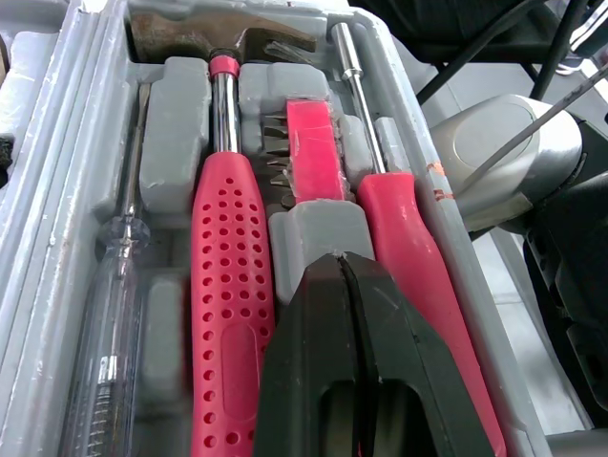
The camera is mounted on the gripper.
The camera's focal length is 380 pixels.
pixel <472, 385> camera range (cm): 8
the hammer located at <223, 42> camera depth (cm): 15
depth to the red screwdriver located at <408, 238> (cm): 11
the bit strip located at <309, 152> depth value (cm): 12
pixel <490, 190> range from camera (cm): 26
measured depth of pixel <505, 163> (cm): 24
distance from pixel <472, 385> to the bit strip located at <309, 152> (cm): 8
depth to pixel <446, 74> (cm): 80
